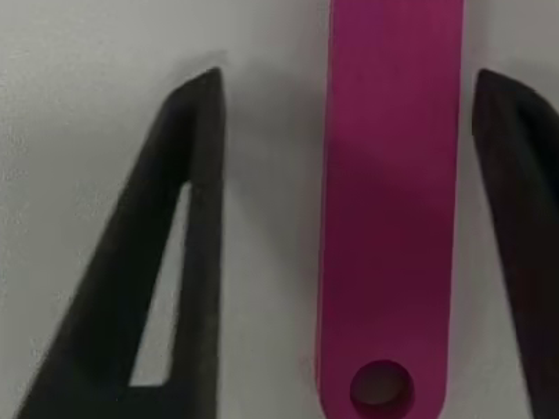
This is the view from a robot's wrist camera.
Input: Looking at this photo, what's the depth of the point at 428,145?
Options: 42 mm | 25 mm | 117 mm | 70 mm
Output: 117 mm
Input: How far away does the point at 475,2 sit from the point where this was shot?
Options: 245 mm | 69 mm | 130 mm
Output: 130 mm
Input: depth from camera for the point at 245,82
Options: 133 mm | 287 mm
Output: 133 mm
